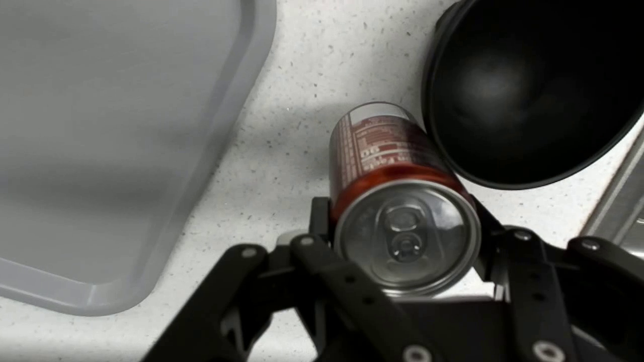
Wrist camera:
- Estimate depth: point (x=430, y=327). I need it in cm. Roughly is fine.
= 9
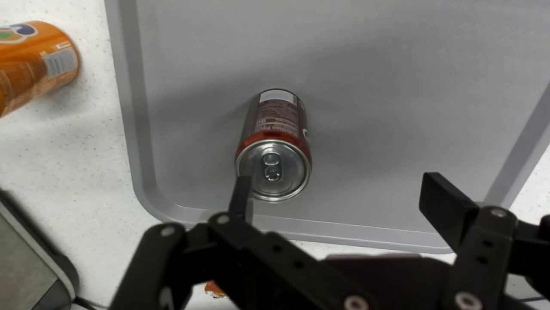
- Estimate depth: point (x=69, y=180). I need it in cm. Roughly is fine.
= 36
